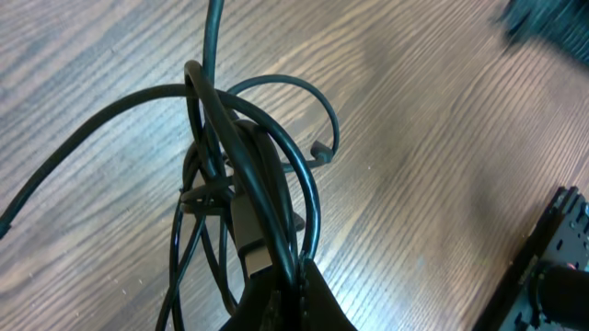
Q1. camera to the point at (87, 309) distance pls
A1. It's about 218 mm away.

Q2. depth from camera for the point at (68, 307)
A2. The point at (68, 307) sits about 214 mm away.

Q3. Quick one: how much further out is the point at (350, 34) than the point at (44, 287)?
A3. Around 105 mm deeper.

